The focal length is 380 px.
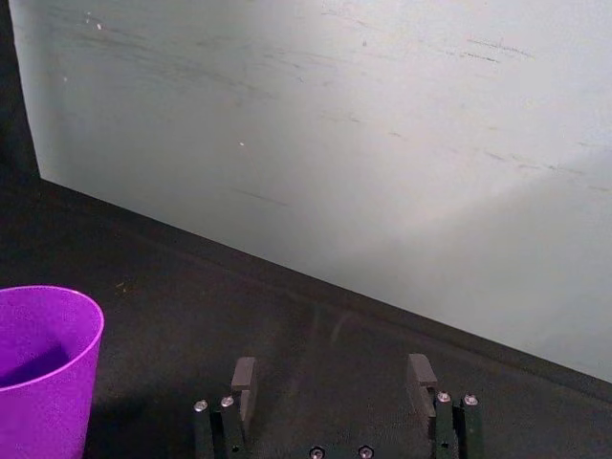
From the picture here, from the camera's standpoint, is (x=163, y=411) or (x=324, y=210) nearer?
(x=163, y=411)

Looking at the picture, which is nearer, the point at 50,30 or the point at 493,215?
the point at 493,215

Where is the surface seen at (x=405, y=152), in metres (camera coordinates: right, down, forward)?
(0.166, -0.128, 0.621)

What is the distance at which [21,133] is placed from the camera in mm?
725

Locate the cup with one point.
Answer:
(42,368)

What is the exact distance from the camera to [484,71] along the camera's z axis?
549 mm

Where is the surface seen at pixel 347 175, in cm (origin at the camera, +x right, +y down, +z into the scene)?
(7.4, -9.6, 66.3)

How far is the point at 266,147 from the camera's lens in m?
0.690

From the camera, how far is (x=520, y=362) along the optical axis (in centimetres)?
33.0

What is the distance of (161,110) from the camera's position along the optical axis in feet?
2.386

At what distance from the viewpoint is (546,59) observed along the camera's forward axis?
0.522 meters

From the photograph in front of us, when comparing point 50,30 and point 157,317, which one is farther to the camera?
point 50,30

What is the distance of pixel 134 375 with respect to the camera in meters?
0.251

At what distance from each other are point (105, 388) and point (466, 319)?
0.628 m

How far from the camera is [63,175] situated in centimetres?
86.2

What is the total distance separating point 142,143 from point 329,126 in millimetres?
393

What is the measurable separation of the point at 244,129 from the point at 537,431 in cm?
60.3

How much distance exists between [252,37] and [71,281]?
0.496m
